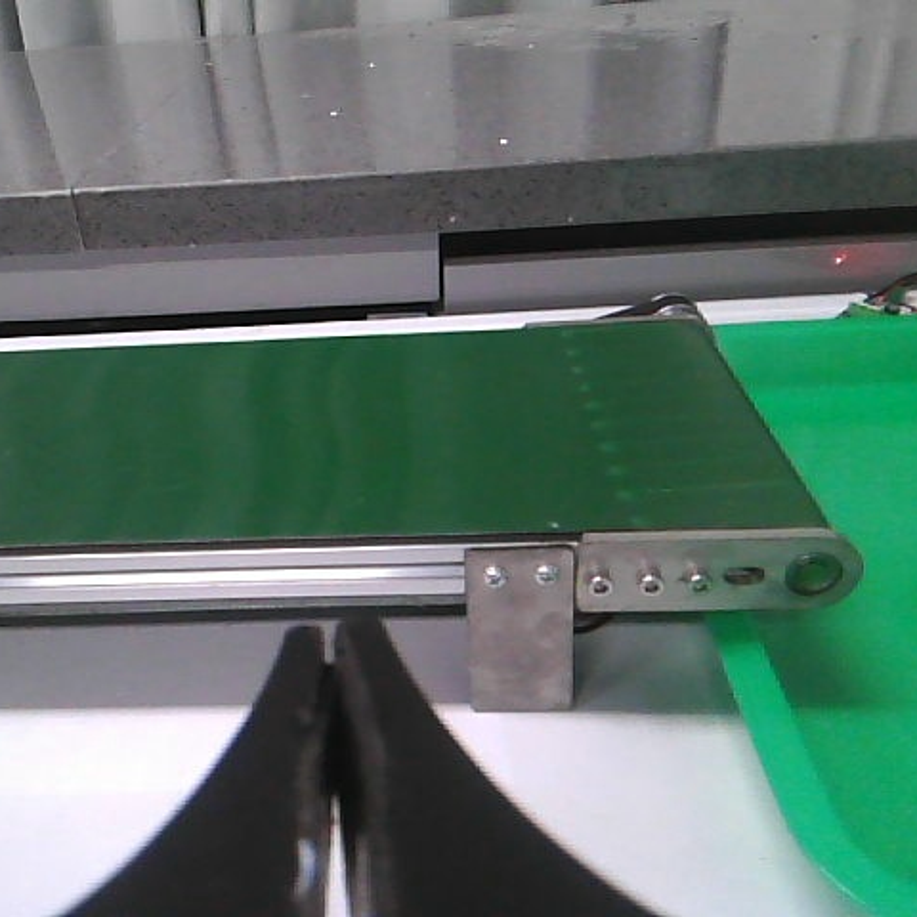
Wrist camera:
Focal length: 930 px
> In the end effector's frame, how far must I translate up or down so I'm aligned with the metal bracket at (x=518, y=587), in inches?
down by 2.9
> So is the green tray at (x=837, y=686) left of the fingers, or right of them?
right
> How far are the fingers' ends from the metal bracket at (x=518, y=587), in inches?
7.1
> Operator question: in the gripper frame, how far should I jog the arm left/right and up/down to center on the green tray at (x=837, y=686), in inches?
right by 6.4, then down by 4.4
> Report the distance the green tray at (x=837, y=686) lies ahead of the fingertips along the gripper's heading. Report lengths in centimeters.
15.6
